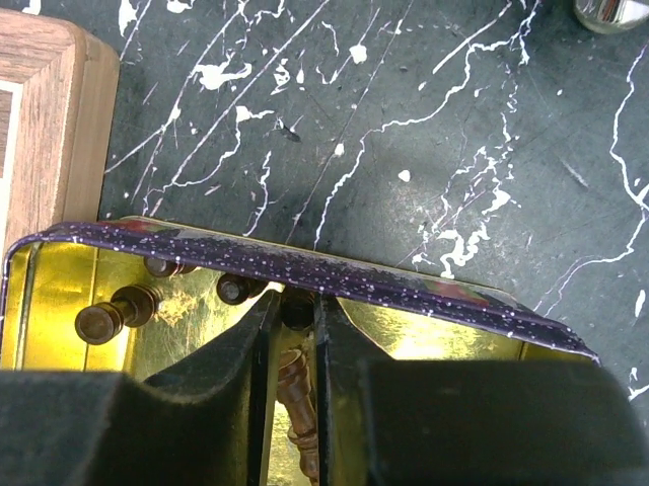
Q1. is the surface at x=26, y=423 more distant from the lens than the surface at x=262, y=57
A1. no

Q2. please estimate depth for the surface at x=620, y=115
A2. 162 millimeters

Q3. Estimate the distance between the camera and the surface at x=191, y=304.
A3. 173 millimeters

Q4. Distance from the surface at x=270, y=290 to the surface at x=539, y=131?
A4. 115 millimeters

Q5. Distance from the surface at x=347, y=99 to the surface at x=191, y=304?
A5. 100 millimeters

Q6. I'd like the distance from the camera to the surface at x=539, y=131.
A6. 164 millimeters

